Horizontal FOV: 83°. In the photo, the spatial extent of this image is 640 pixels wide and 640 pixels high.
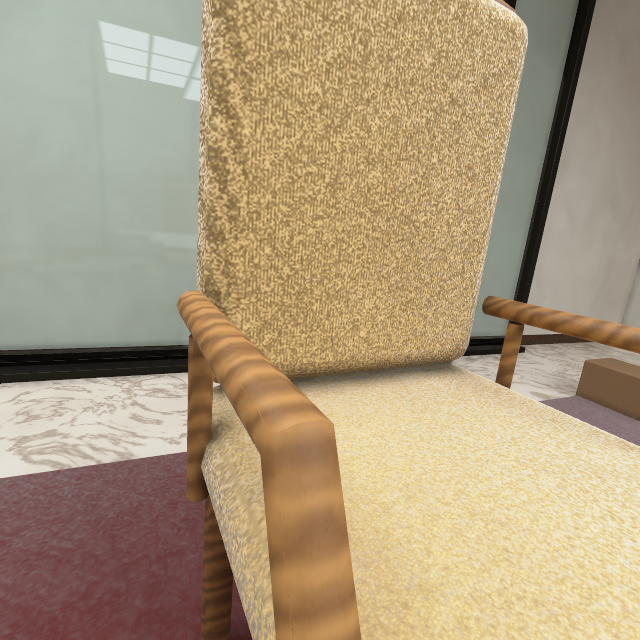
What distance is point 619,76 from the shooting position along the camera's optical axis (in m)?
2.705

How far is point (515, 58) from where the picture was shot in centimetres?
54.6

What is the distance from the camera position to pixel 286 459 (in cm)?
14.8

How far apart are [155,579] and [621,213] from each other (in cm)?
405.1

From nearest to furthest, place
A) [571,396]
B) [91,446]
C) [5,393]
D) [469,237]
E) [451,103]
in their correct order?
1. [451,103]
2. [469,237]
3. [91,446]
4. [5,393]
5. [571,396]

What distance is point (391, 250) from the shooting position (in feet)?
1.726

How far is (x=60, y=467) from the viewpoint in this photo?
1032 millimetres

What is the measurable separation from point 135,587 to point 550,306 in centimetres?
334.0

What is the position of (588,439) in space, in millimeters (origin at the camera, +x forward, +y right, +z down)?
(446, 332, 148)

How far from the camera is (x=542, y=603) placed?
227 millimetres

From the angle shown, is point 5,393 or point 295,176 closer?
point 295,176

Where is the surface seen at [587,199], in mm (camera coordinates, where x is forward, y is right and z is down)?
(2895, 2151, -969)

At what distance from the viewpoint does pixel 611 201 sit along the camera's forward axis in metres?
3.020

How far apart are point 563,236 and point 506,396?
9.747 ft

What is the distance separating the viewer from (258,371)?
20.0 cm

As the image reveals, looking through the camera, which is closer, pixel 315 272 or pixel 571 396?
pixel 315 272

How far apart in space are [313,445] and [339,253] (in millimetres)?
367

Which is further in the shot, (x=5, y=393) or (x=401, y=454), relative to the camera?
(x=5, y=393)

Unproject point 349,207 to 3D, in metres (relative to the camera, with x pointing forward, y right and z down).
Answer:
(0.478, 0.039, -0.149)

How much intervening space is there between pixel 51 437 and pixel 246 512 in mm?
1209

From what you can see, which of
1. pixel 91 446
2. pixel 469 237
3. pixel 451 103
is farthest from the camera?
pixel 91 446

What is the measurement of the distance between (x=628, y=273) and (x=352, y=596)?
4.355m

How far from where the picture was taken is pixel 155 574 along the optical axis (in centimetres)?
72.8
